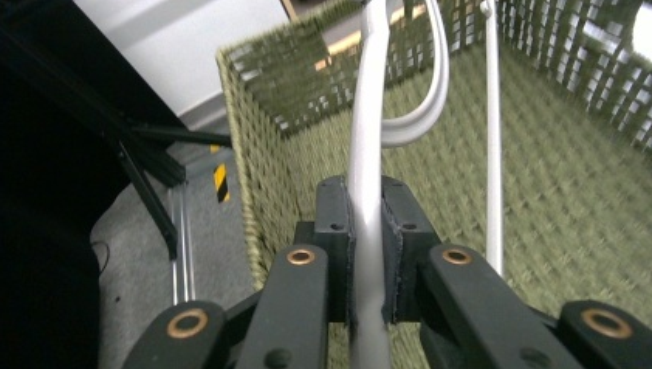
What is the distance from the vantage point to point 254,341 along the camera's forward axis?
0.169 feet

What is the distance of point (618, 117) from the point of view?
0.238 meters

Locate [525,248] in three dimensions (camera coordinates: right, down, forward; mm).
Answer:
(137, 44, 229)

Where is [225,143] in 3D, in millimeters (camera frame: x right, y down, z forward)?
(-359, -147, 1192)

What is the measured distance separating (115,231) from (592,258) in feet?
4.652

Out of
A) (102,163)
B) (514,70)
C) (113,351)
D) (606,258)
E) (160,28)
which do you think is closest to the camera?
(606,258)

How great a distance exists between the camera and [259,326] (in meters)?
0.054

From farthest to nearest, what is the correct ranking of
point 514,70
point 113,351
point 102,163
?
point 102,163, point 113,351, point 514,70

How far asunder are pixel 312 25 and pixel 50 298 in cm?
110.6

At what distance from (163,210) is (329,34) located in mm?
999

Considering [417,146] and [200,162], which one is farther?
[200,162]

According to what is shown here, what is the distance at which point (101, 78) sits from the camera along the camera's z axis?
97.2 cm

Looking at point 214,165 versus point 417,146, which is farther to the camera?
point 214,165

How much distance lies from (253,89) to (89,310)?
1.106 m

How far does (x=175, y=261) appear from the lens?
108.5 cm

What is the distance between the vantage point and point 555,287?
0.211 m

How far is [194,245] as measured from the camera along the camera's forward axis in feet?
3.591

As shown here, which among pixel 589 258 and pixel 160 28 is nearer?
pixel 589 258

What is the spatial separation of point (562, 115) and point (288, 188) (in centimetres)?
23.4

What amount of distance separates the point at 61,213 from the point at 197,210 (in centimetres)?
42.5

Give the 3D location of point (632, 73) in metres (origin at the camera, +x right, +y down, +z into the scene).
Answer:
(0.196, -0.071, 0.213)

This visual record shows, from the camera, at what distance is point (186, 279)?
1032 millimetres

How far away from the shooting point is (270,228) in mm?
192
